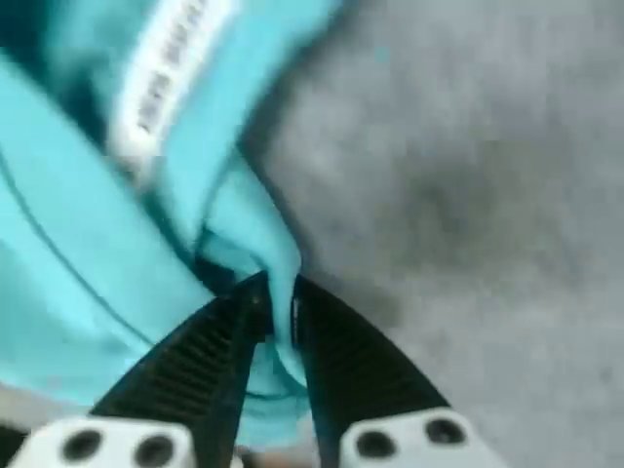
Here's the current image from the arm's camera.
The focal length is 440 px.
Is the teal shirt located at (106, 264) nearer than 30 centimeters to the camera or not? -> yes
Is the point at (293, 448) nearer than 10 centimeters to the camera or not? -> no
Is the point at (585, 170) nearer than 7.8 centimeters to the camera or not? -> no
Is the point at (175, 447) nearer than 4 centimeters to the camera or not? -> no
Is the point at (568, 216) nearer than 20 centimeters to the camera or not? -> yes
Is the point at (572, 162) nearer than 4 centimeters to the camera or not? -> no
